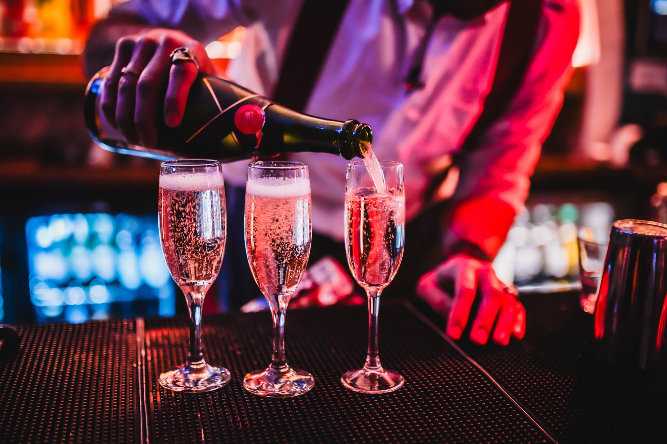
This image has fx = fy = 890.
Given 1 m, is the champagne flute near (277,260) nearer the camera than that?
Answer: Yes.
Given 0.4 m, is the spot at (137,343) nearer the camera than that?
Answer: No.
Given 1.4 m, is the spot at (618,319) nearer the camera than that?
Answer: Yes.
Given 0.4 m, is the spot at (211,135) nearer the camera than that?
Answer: No.
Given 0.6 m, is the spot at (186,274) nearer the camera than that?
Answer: No.
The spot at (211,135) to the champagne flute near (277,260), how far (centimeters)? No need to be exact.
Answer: 17
